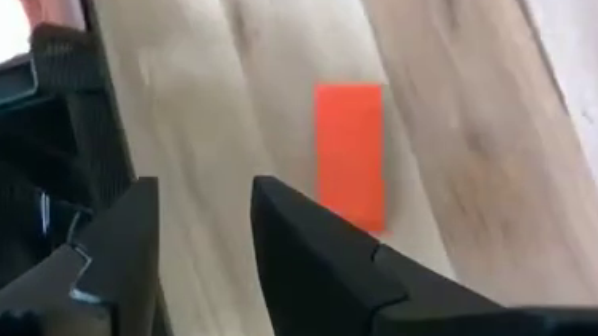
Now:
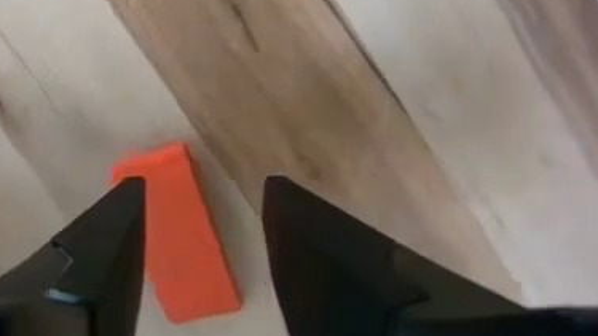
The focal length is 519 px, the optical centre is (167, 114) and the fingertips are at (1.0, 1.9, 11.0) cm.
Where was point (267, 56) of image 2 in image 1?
[462, 38]
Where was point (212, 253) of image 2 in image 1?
[372, 177]
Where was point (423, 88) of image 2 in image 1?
[585, 96]
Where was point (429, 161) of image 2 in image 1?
[577, 154]
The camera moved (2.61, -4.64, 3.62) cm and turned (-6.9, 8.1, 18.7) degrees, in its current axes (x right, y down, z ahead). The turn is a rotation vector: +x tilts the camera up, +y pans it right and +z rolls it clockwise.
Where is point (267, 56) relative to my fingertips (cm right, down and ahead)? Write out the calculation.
Match in image 1: (462, 38)
Lens distortion: small
Without the rotation = (462, 38) rotated by (6.9, -8.1, -18.7) degrees = (333, -97)
Shift in y = -97 - 56 = -153 px
Pixels from centre = -97 - 114 = -211 px
Depth = (focal length * move down - pixels from centre * move ahead) / shift = (519 * (-4.64) - (-211) * 3.62) / (-153) = (-2408.16 - (-763.82)) / (-153) = -1644.34 / (-153) = 10.7 cm
Right of the camera = (x - centre x) * depth / focal length = (267 - 167) * 10.7 / 519 = 2.1 cm
Down from the camera = (y - centre y) * depth / focal length = (56 - 114) * 10.7 / 519 = -1.2 cm
From the fingertips = (right, down, depth) - fingertips = (2.1, -1.2, 10.7) - (1.0, 1.9, 11.0) = (1.1, -3.1, -0.3) cm
Would closing now pinch that exact spot? no
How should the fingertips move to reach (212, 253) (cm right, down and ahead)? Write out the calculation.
Match in image 1: (372, 177)
Lens distortion: small
Without the rotation = (372, 177) rotated by (6.9, -8.1, -18.7) degrees = (291, 60)
Shift in y = 60 - 253 = -193 px
Pixels from centre = 60 - 114 = -54 px
Depth = (focal length * move down - pixels from centre * move ahead) / shift = (519 * (-4.64) - (-54) * 3.62) / (-193) = (-2408.16 - (-195.48)) / (-193) = -2212.68 / (-193) = 11.5 cm
Right of the camera = (x - centre x) * depth / focal length = (212 - 167) * 11.5 / 519 = 1.0 cm
Down from the camera = (y - centre y) * depth / focal length = (253 - 114) * 11.5 / 519 = 3.1 cm
From the fingertips = (right, down, depth) - fingertips = (1.0, 3.1, 11.5) - (1.0, 1.9, 11.0) = (0.0, 1.2, 0.5) cm
Would closing now pinch that exact spot? maybe
